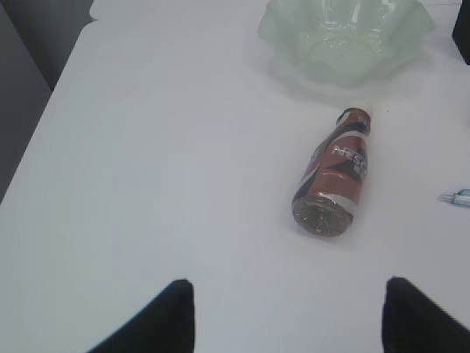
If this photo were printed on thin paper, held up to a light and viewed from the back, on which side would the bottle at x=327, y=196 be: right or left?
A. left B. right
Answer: A. left
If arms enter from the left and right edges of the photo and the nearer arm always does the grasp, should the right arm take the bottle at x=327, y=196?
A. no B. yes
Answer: B. yes
